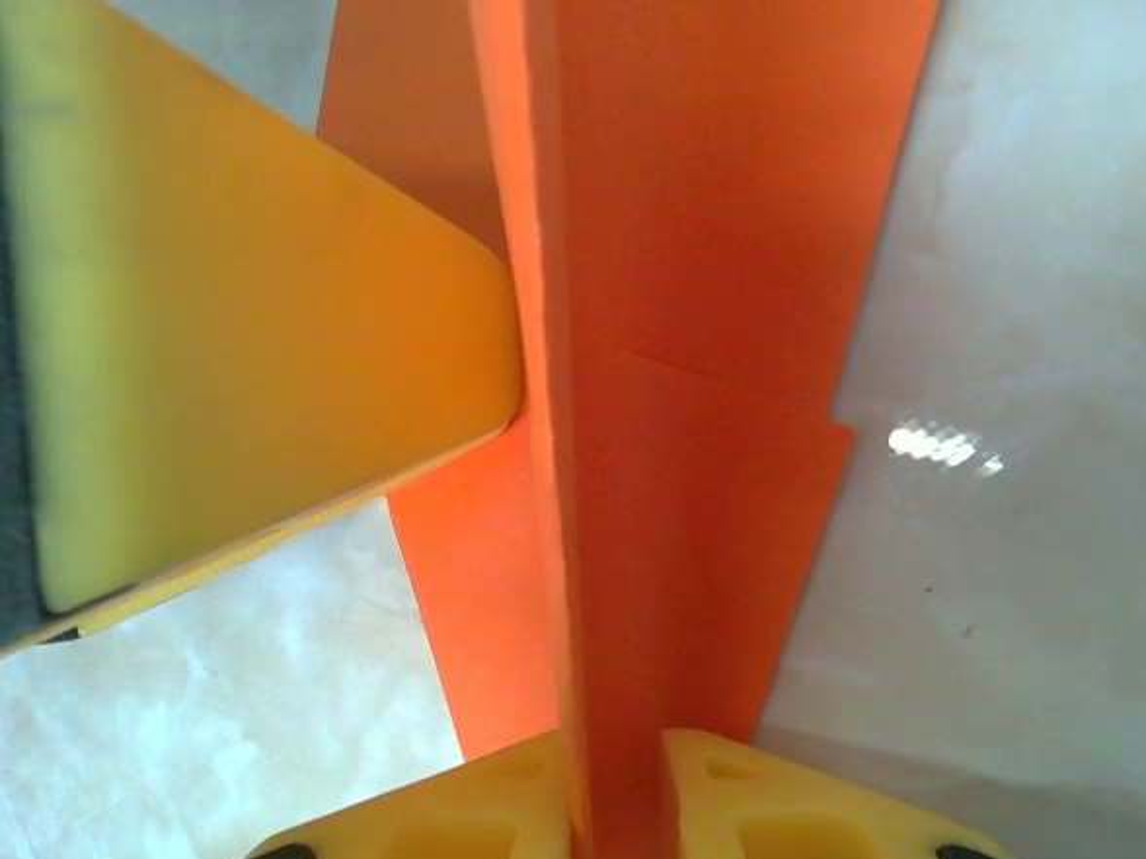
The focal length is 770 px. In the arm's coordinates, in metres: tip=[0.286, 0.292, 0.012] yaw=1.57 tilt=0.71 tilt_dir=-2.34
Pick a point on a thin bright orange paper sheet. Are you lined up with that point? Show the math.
Thin bright orange paper sheet: pixel (694, 154)
Where the gripper would land if lowered vertically: (629, 765)
Error right in the image ≈ 0.012 m
Error up in the image ≈ 0.071 m
Image right, in the arm's axes = (cos(yaw), sin(yaw)) = (cos(1.57), sin(1.57)) = (0.001, 1.000)
Image up, in the arm's axes = (-sin(yaw), cos(yaw)) = (-1.000, 0.001)
Move = error right × image right + error up × image up = 0.012 × (0.001, 1.000) + 0.071 × (-1.000, 0.001) = (-0.071, 0.012) m
Goal = tip + move = (0.286, 0.292) + (-0.071, 0.012) = (0.215, 0.304) m
Distance to move = √((-0.071)² + 0.012²) = 0.072 m
Lined up (within 0.02 m)? 0.072 ≥ 0.02, so no
